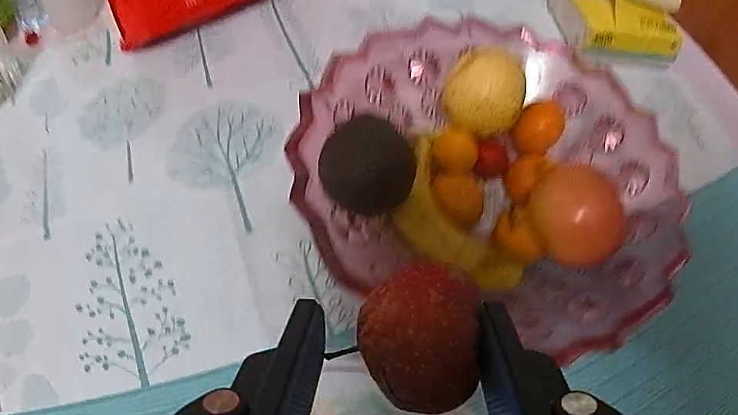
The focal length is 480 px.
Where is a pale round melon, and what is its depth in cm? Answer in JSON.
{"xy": [484, 92], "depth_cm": 31.3}
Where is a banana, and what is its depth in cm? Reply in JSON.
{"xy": [442, 227], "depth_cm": 28.8}
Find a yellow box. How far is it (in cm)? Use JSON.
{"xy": [620, 26], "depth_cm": 43.2}
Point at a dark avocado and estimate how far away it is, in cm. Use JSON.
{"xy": [366, 165], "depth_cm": 25.5}
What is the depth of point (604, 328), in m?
0.239
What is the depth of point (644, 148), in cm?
32.9
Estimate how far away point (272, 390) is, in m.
0.079
